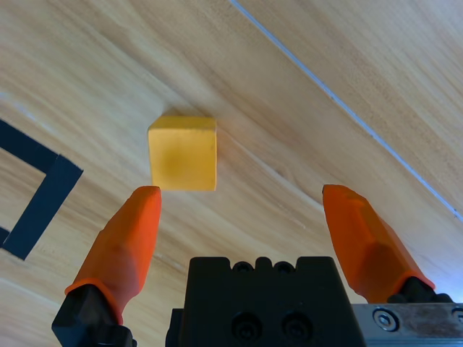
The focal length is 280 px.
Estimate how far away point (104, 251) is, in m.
0.096
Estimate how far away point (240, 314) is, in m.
0.067
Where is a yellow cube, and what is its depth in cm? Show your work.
Location: (182, 152)
Edges: (149, 152), (216, 152)
Span in the image = 216 - 149 = 67 px
True span ≈ 3.9 cm
Depth = focal length * true span / span in the image = 280 * 3.9 / 67 = 16.3 cm
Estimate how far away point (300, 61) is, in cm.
18.6
